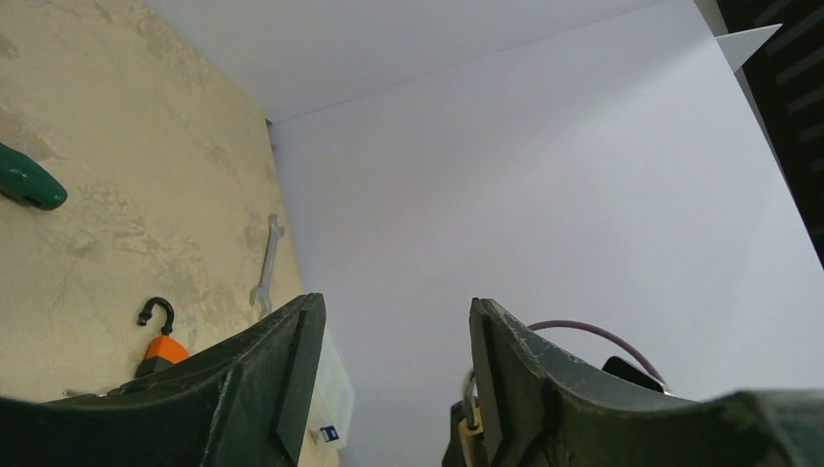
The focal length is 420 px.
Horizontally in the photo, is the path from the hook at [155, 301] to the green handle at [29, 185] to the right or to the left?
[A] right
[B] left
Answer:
[B] left
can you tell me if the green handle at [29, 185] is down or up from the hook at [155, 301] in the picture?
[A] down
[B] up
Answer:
[B] up
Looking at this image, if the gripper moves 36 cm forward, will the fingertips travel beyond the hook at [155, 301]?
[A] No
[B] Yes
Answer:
[B] Yes
